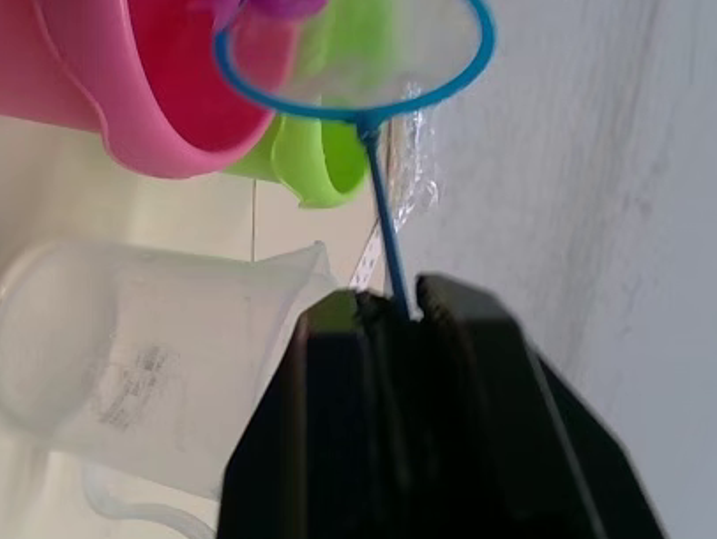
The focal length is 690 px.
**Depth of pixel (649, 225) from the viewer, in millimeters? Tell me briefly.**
Pixel (649, 225) appears at a camera distance of 793 millimeters.

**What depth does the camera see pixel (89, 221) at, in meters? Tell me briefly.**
The distance between the lens and pixel (89, 221) is 0.302 meters.

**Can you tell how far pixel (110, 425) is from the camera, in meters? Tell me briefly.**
The z-distance from the camera to pixel (110, 425) is 0.253 meters.

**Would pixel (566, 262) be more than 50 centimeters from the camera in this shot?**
yes

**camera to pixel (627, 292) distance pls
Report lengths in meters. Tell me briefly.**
Measured from the camera, pixel (627, 292) is 0.822 meters away.

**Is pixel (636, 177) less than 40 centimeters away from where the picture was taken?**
no

